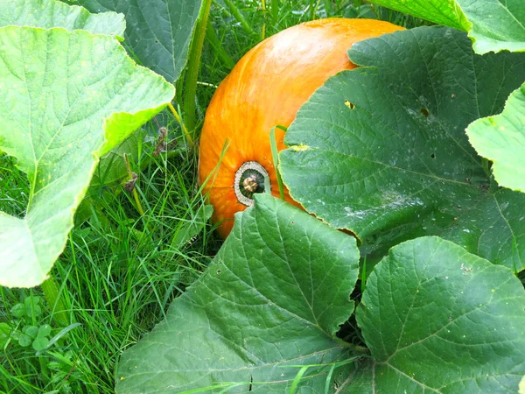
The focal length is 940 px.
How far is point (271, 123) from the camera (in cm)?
124.1
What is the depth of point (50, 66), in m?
1.075
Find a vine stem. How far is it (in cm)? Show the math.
Position in the image: (54, 300)
Edge pixels: (46, 279), (65, 326)
Size in the image = sqrt((65 - 46)^2 + (326 - 279)^2) = 51 px
Actual size ≈ 6.1 cm
Depth = focal length * actual size / size in the image = 940 * 6.1 / 51 = 112.4 cm
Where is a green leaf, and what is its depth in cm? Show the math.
Position in the image: (117, 160)
Edge pixels: (94, 186), (143, 130)
Size in the image = sqrt((143 - 94)^2 + (186 - 130)^2) = 74 px
Actual size ≈ 10.2 cm
Depth = focal length * actual size / size in the image = 940 * 10.2 / 74 = 129.6 cm
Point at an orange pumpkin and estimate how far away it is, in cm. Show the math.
Position in the image: (269, 108)
Edge pixels: (206, 193), (333, 18)
Size in the image = sqrt((333 - 206)^2 + (193 - 18)^2) = 216 px
Actual size ≈ 29.4 cm
Depth = focal length * actual size / size in the image = 940 * 29.4 / 216 = 127.9 cm
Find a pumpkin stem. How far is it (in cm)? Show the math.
Position in the image: (250, 182)
Edge pixels: (242, 203), (257, 163)
Size in the image = sqrt((257 - 242)^2 + (203 - 163)^2) = 43 px
Actual size ≈ 5.8 cm
Depth = focal length * actual size / size in the image = 940 * 5.8 / 43 = 126.8 cm
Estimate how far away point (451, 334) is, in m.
1.019
